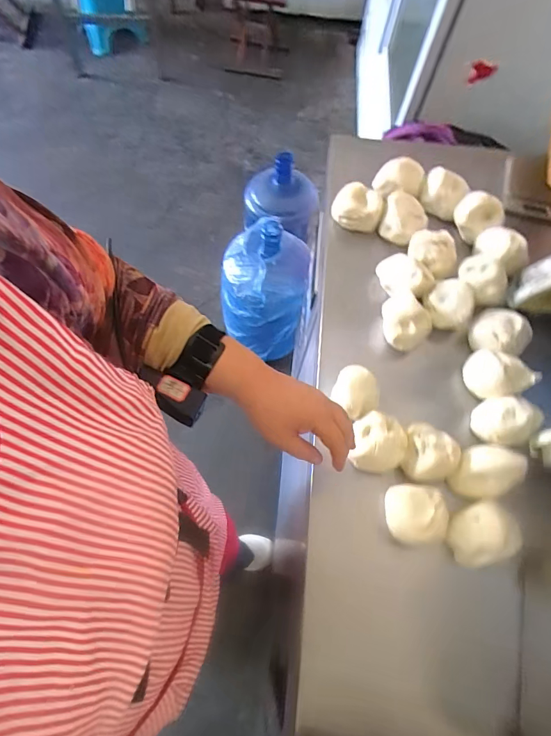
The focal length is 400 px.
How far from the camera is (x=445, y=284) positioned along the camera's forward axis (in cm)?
61.3

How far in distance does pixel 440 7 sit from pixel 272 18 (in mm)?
1092

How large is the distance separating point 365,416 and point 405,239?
1.044 feet

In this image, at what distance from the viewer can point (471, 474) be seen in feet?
1.67

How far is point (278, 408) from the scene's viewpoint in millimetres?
391

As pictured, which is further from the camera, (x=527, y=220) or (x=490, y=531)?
(x=527, y=220)

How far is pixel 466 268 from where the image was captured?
645mm

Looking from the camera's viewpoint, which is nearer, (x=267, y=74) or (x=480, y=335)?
(x=480, y=335)

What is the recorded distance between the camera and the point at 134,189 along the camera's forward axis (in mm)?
1964

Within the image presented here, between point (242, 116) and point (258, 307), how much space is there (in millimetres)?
1294

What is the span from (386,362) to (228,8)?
6.834ft

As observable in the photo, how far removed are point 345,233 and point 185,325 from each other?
431mm

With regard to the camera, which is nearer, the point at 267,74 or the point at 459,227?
the point at 459,227

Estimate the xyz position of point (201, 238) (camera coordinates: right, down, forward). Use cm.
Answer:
(-35.8, -59.4, 196.2)

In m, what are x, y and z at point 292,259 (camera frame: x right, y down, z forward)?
(0.044, -0.296, 1.189)

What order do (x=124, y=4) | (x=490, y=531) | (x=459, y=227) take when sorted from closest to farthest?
(x=490, y=531)
(x=459, y=227)
(x=124, y=4)

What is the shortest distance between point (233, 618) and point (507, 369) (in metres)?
1.00

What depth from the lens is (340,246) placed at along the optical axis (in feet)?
2.42

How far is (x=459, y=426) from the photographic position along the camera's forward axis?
60.6 cm

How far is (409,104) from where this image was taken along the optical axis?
5.759ft

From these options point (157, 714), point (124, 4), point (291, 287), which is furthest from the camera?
point (124, 4)

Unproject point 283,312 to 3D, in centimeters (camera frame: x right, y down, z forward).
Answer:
(2.0, -15.1, 119.2)

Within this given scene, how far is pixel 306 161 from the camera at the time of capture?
6.461 ft
